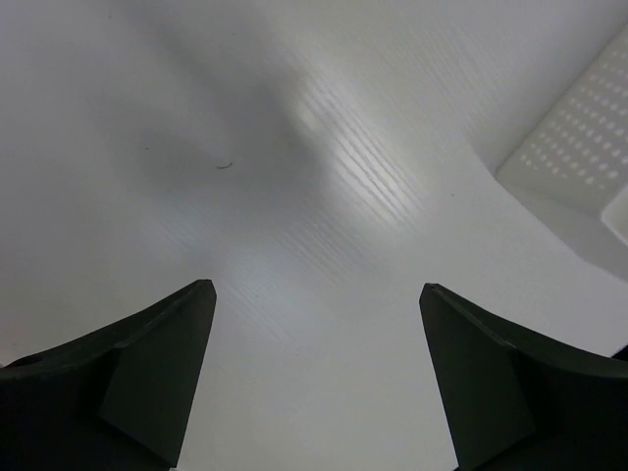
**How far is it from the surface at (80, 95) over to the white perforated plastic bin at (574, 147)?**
29.8 centimeters

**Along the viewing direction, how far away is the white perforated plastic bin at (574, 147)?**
22.5 centimeters

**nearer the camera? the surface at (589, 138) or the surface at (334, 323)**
the surface at (589, 138)

